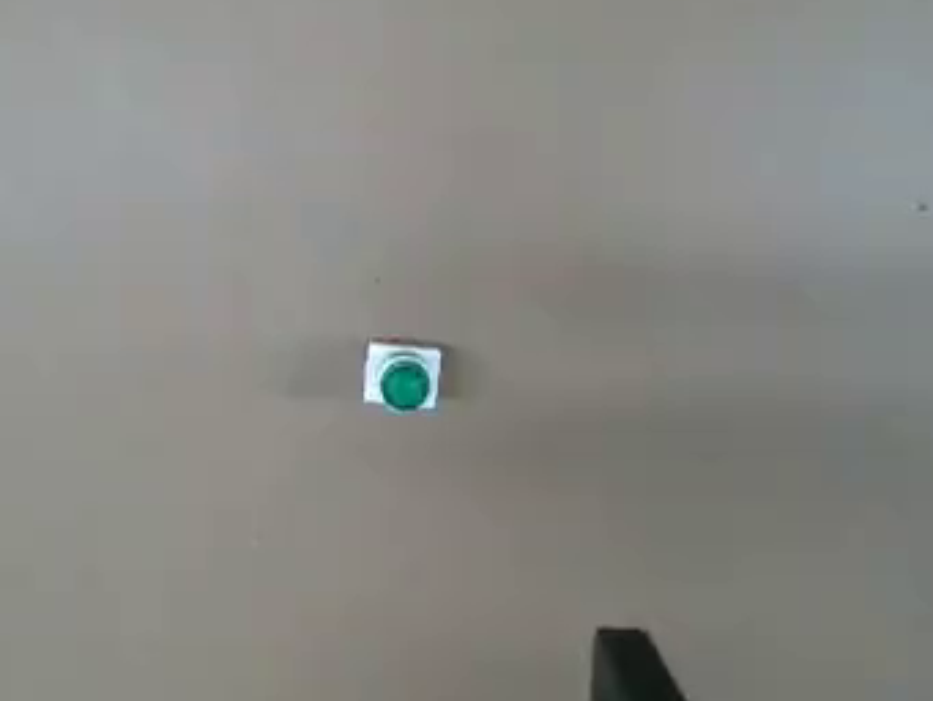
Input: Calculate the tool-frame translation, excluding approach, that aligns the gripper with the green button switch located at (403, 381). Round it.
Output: Shift 3 cm to the right and 4 cm down.
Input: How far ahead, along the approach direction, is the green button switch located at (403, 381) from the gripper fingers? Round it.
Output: Approximately 37 cm.
